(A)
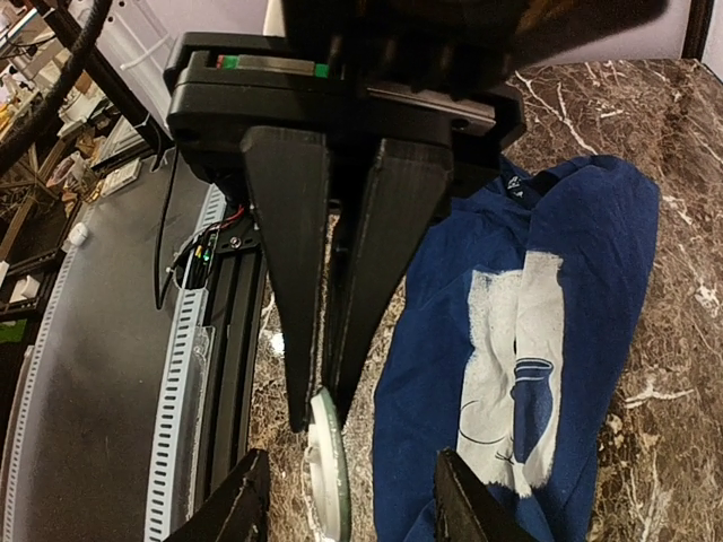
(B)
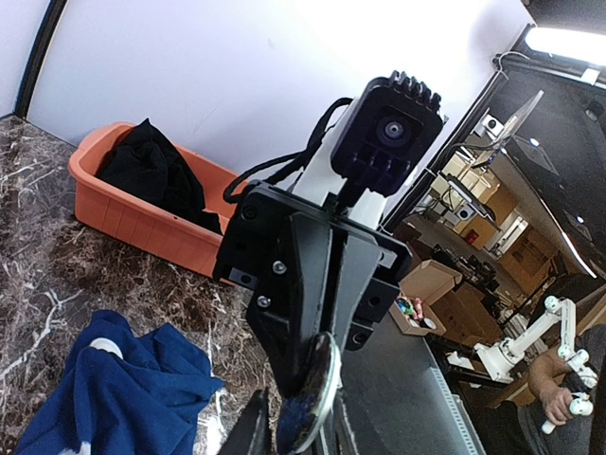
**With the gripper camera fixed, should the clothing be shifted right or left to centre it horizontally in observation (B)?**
right

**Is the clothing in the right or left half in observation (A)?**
right

